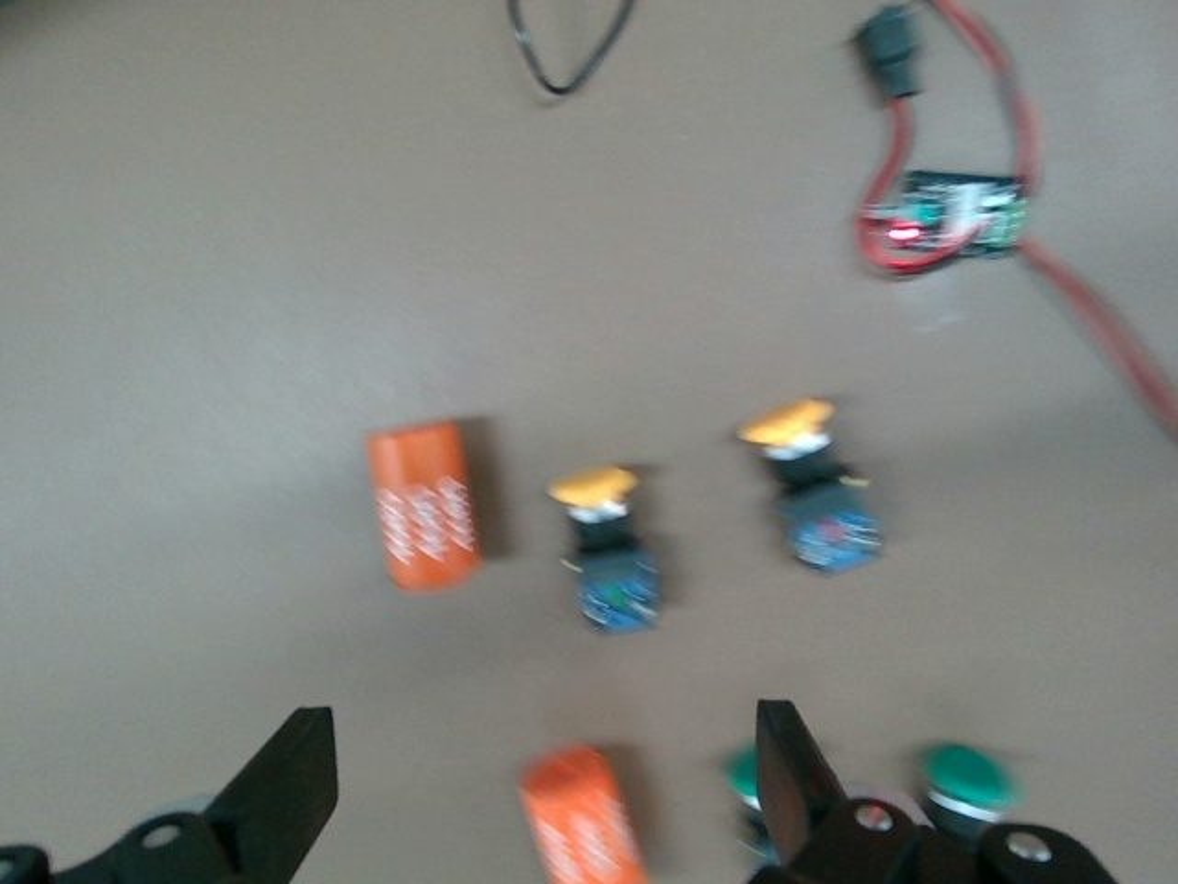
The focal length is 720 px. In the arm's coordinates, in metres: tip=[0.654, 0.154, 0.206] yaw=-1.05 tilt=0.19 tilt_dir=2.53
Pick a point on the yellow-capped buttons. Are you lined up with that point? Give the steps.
Yellow-capped buttons: at (606, 546)
Where the gripper would land: (647, 498)
Error right in the picture ≈ -0.017 m
Error up in the picture ≈ -0.018 m
Picture right, in the arm's axes = (cos(yaw), sin(yaw)) = (cos(-1.05), sin(-1.05)) = (0.498, -0.867)
Picture up, in the arm's axes = (-sin(yaw), cos(yaw)) = (0.867, 0.498)
Move = error right * picture right + error up * picture up = -0.017 * (0.498, -0.867) + (-0.018) * (0.867, 0.498) = (-0.024, 0.006) m
Target = tip + move = (0.654, 0.154) + (-0.024, 0.006) = (0.630, 0.160) m
Length of the move = sqrt((-0.024)^2 + 0.006^2) = 0.025 m
Lined up (within 0.02 m)? 0.025 >= 0.02, so no
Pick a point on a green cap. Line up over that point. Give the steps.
Green cap: at (967, 779)
Where the gripper would land: (647, 498)
Error right in the picture ≈ 0.158 m
Error up in the picture ≈ -0.132 m
Picture right, in the arm's axes = (cos(yaw), sin(yaw)) = (cos(-1.05), sin(-1.05)) = (0.498, -0.867)
Picture up, in the arm's axes = (-sin(yaw), cos(yaw)) = (0.867, 0.498)
Move = error right * picture right + error up * picture up = 0.158 * (0.498, -0.867) + (-0.132) * (0.867, 0.498) = (-0.036, -0.203) m
Target = tip + move = (0.654, 0.154) + (-0.036, -0.203) = (0.618, -0.049) m
Length of the move = sqrt((-0.036)^2 + (-0.203)^2) = 0.206 m
Lined up already (within 0.02 m)? 0.206 >= 0.02, so no
